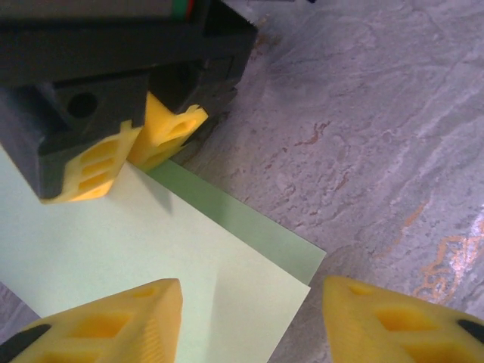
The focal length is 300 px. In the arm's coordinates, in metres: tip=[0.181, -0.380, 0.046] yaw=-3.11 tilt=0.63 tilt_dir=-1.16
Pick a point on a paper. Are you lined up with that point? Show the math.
Paper: at (69, 255)
Where the gripper would land, going straight down: (255, 288)
Gap right in the image ~ -0.089 m
Gap up in the image ~ 0.008 m
Image right, in the arm's axes = (cos(yaw), sin(yaw)) = (cos(-3.11), sin(-3.11)) = (-1.000, -0.032)
Image up, in the arm's axes = (-sin(yaw), cos(yaw)) = (0.032, -1.000)
Move = gap right * image right + gap up * image up = -0.089 * (-1.000, -0.032) + 0.008 * (0.032, -1.000) = (0.089, -0.005) m
Target = tip + move = (0.181, -0.380) + (0.089, -0.005) = (0.270, -0.385) m
Distance to move = sqrt(0.089**2 + (-0.005)**2) = 0.089 m
Lined up (within 0.02 m)? 0.089 >= 0.02, so no
